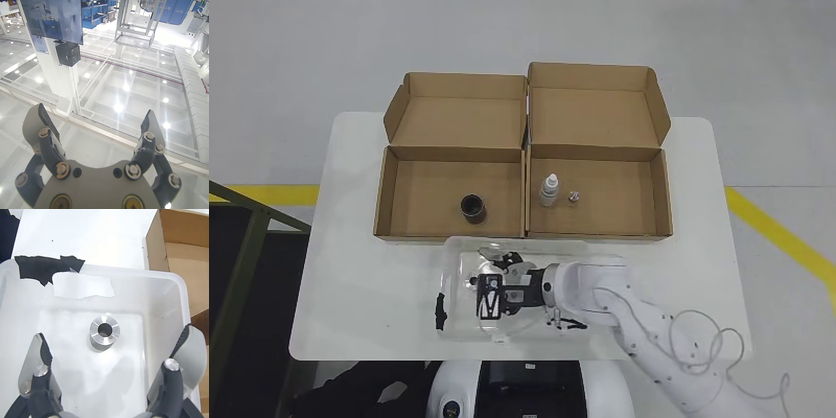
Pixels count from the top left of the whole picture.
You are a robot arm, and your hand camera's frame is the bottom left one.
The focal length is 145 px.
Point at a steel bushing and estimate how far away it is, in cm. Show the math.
Location: (105, 340)
Opposite edges: (92, 322), (114, 342)
Apparent size = sqrt((114 - 92)^2 + (342 - 322)^2) = 30 px
True size: about 3.8 cm
Distance from the camera = focal length * true size / apparent size = 145 * 3.8 / 30 = 18.4 cm
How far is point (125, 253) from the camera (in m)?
0.28
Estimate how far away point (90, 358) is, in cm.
21.9
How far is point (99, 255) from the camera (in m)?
0.27
